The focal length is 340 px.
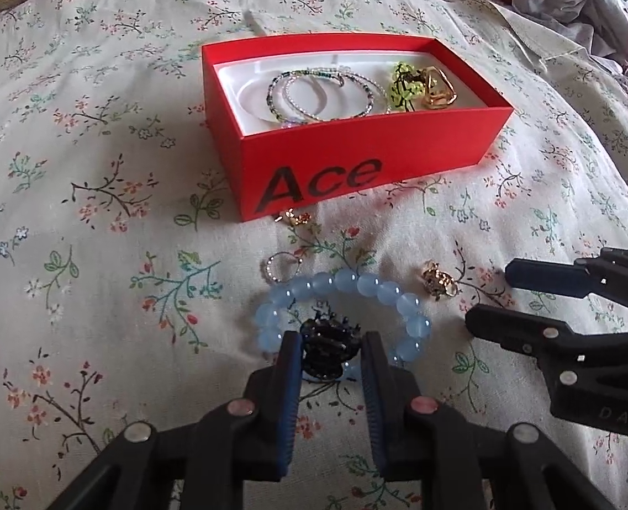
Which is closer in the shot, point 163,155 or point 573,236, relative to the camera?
point 163,155

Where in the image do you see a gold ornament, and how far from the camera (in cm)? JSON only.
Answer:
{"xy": [438, 280], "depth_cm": 16.0}

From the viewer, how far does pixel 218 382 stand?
0.436ft

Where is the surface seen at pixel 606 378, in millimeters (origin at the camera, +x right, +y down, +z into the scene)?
(100, 43, 78)

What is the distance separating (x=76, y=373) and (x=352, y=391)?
0.128m

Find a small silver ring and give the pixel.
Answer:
[278, 266]

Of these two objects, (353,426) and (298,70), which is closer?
(353,426)

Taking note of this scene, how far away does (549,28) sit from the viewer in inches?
17.54

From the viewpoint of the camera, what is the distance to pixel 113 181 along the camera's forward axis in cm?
16.9

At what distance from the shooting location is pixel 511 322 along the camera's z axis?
0.131 meters

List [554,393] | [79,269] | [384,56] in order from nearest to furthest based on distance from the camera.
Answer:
[554,393] → [79,269] → [384,56]

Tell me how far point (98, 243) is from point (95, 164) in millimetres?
57

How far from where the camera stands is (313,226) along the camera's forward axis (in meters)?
0.181

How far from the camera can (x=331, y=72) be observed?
0.195m

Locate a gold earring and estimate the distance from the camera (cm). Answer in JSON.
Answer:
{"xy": [295, 218], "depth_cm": 18.2}

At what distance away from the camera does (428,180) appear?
201 mm

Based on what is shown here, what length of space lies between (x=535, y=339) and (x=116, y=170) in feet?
0.764

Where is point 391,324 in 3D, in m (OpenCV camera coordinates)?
(0.037, 0.033, 0.156)

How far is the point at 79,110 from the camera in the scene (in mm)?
195

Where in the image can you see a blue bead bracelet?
[389,296]

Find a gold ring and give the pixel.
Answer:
(435,86)

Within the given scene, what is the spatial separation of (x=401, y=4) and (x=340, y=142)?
1.311ft
